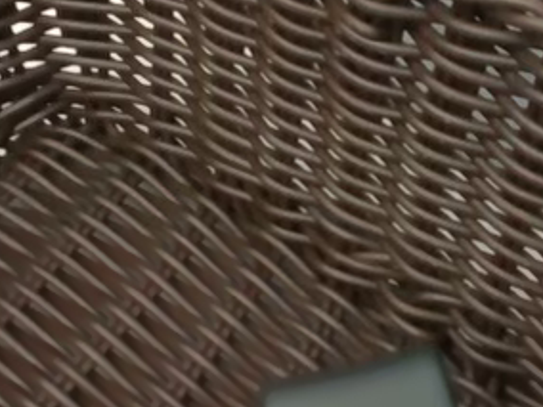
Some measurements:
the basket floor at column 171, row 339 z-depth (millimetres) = 294
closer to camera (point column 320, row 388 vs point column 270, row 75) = point column 320, row 388
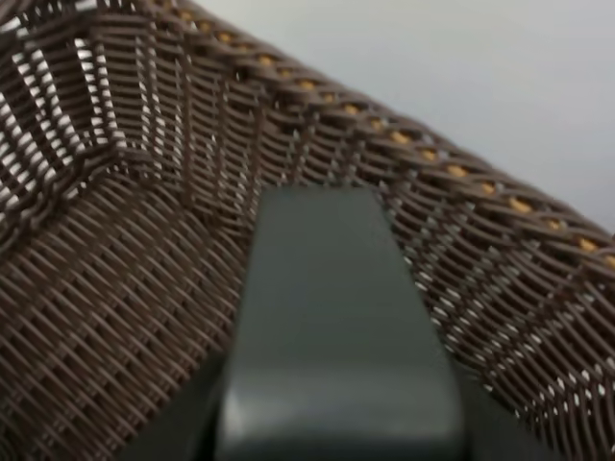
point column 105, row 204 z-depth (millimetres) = 296
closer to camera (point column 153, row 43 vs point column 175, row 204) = point column 153, row 43
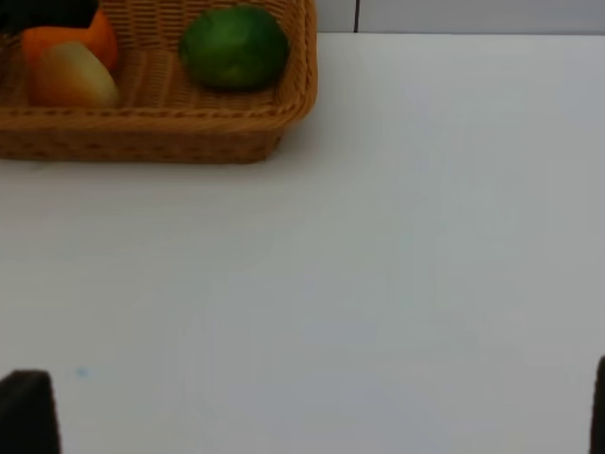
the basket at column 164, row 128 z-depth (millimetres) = 481
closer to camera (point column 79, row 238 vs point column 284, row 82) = point column 79, row 238
